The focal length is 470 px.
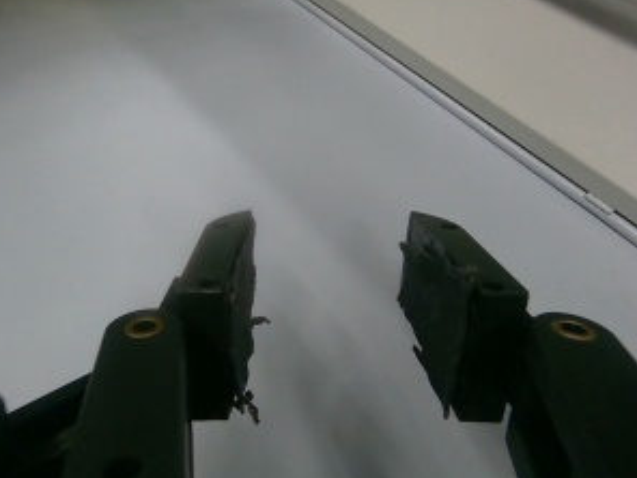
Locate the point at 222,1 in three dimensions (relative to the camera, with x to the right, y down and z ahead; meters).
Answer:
(-0.050, -0.125, 0.239)

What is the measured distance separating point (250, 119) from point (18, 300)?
0.110 metres

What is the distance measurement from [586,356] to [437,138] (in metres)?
0.138

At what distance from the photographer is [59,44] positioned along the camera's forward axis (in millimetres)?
213

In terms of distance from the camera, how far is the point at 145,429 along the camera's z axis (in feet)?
0.163

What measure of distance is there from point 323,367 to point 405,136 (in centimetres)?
10.1

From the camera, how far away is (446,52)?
20.0cm

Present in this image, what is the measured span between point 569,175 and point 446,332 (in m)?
0.120

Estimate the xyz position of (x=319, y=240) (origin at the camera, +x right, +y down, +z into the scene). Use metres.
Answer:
(0.000, 0.000, 0.163)

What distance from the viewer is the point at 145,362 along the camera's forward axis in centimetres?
6.0

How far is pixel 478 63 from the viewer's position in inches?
7.75

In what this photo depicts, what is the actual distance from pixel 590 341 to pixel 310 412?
3.23 inches

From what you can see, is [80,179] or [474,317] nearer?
[474,317]

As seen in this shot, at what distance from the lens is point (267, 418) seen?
131mm

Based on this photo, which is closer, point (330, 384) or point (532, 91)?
point (330, 384)

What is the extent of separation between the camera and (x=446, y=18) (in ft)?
0.700

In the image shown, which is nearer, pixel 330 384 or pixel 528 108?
pixel 330 384

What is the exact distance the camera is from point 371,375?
140mm

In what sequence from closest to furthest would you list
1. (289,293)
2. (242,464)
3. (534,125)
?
1. (242,464)
2. (289,293)
3. (534,125)

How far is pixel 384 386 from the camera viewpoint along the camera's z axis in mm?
138

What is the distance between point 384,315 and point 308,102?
0.100m

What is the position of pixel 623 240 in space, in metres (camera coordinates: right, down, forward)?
(0.106, 0.000, 0.170)

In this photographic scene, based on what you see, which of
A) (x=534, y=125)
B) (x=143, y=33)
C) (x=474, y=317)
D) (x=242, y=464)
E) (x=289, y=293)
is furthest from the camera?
(x=143, y=33)
